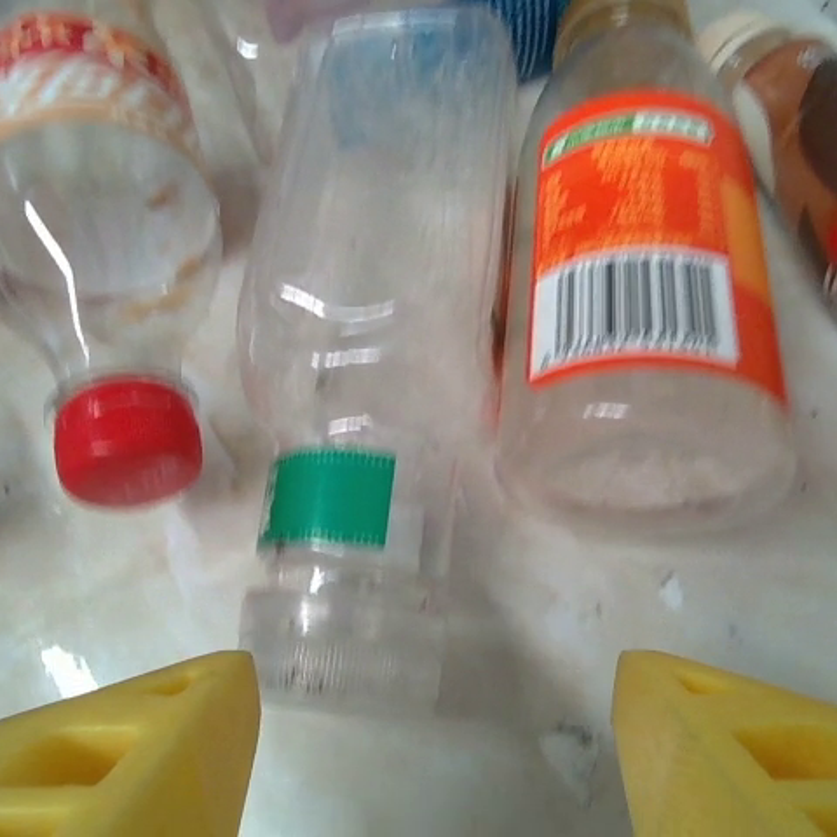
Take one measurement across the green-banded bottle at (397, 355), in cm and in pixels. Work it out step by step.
True size ≈ 5.2 cm
Edge pixels: (241, 342), (489, 364)
Apparent size = √((489 - 241)² + (364 - 342)²) = 249 px
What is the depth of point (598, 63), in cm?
16.9
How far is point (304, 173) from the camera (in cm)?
15.2
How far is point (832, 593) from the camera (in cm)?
15.4
